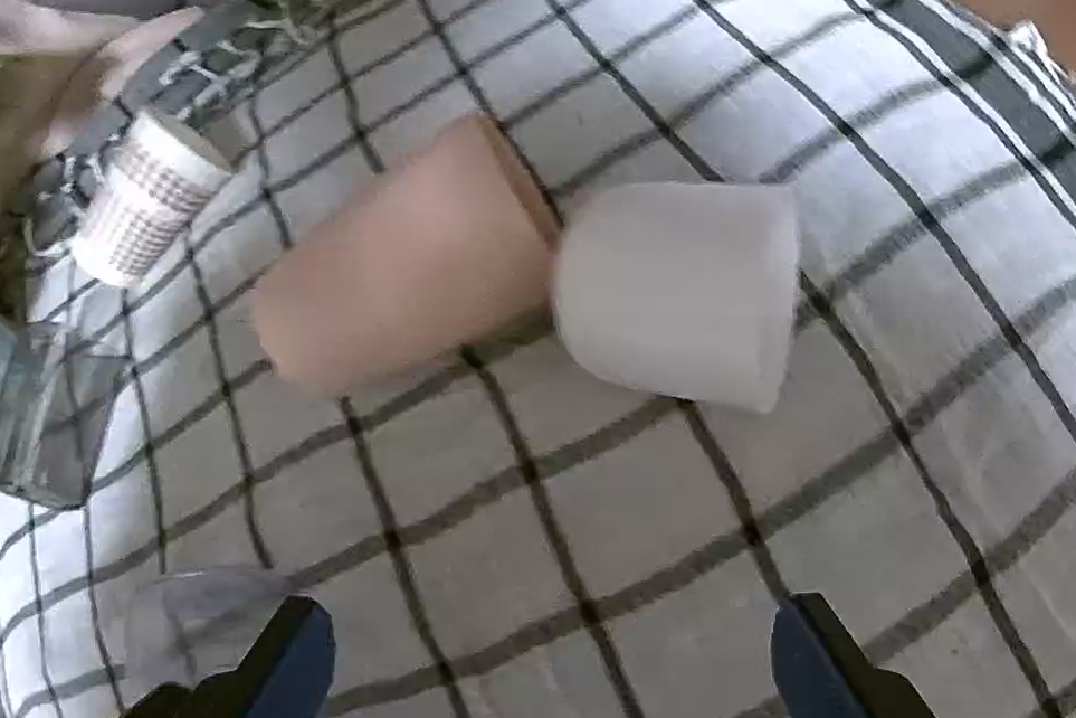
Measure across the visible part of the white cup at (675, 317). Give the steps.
Actual size ≈ 6.4 cm
Opposite edges: (673, 397), (679, 181)
Size in the image = √((679 − 673)² + (397 − 181)²) = 216 px
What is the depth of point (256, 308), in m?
0.236
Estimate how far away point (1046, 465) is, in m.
0.184
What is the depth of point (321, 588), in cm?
25.4
